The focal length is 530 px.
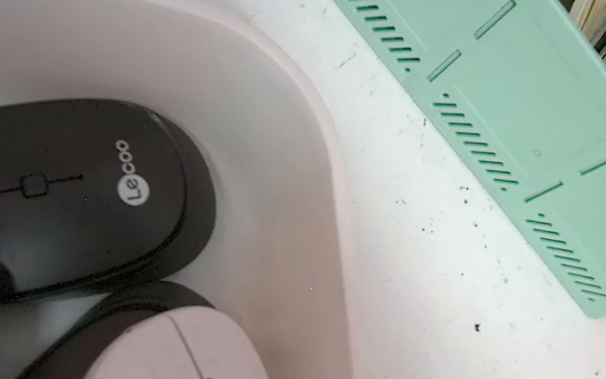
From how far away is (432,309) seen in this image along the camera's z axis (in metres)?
0.245

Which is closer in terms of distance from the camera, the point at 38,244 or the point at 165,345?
the point at 165,345

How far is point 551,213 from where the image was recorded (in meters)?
0.269

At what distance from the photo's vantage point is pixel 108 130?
0.179m

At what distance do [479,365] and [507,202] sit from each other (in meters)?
0.088

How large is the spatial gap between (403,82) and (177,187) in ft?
0.492

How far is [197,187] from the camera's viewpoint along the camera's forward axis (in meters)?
0.192

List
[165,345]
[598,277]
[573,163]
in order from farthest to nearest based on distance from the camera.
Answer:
[598,277] > [573,163] > [165,345]

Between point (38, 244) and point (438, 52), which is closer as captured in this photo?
point (38, 244)

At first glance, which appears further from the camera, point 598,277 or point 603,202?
point 598,277

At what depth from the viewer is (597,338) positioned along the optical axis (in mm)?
286

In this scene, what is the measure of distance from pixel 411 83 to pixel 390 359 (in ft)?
0.451

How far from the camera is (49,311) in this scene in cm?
17.8

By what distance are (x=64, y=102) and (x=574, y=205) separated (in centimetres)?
23.1

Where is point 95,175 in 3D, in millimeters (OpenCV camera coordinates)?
(-63, -3, 172)

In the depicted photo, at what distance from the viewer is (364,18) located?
0.921 feet

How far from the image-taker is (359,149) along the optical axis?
0.852ft

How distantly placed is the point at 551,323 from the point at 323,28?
0.634ft

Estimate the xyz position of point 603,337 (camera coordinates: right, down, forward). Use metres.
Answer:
(0.179, 0.082, 0.289)

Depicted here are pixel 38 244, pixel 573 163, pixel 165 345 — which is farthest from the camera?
pixel 573 163

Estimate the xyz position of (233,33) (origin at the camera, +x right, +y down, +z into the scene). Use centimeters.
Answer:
(-2.3, -5.0, 19.2)

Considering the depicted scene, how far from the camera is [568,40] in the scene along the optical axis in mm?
222

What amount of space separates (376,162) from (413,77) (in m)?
0.051
